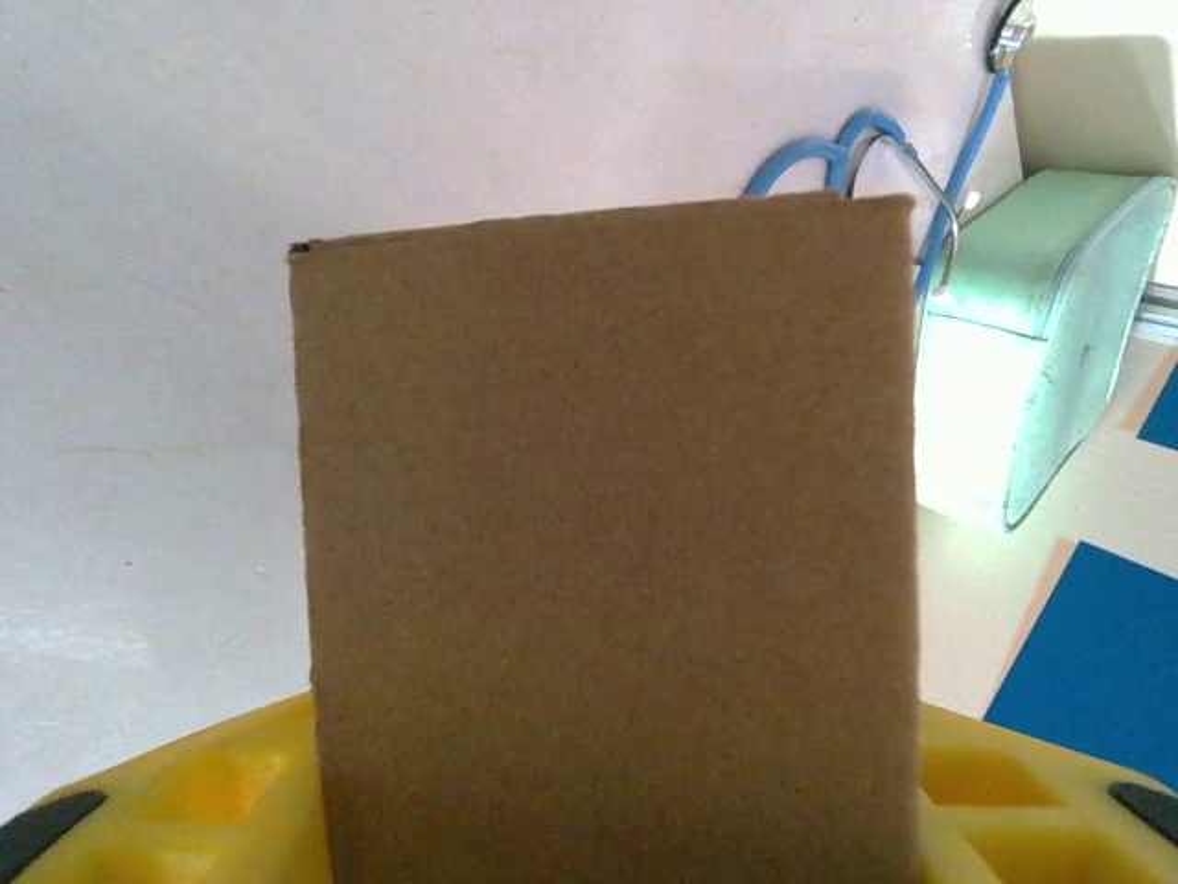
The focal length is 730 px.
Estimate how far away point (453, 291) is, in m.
0.056
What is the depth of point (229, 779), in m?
0.067
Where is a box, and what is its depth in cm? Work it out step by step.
Pixel: (608, 555)
Edges: (306, 546), (915, 537)
Size in the image = √((915 - 306)² + (546 - 537)²) = 609 px
Real size ≈ 4.7 cm
Depth = focal length × real size / size in the image = 730 × 4.7 / 609 = 5.6 cm
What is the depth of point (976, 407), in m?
0.545
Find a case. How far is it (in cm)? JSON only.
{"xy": [1050, 332], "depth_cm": 48.2}
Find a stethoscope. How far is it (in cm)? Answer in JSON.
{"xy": [866, 155], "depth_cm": 40.4}
